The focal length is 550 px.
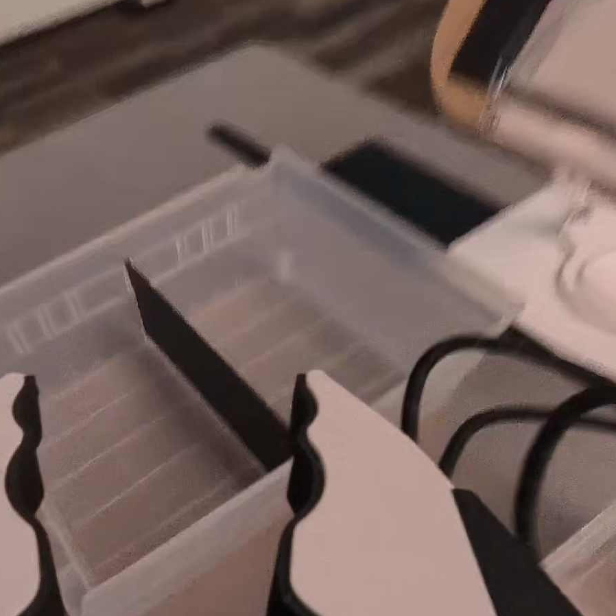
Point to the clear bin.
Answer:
(226,363)

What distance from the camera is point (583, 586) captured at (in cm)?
33.5

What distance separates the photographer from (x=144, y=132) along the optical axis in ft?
2.152

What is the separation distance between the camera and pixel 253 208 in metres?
0.455

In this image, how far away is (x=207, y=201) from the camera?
1.357 ft

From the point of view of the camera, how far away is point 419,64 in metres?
2.417

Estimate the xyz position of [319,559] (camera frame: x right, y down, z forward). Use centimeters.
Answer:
(0.1, 3.6, 7.6)

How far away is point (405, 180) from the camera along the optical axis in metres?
0.600

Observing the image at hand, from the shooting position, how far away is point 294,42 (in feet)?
8.403

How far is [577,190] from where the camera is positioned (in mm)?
585
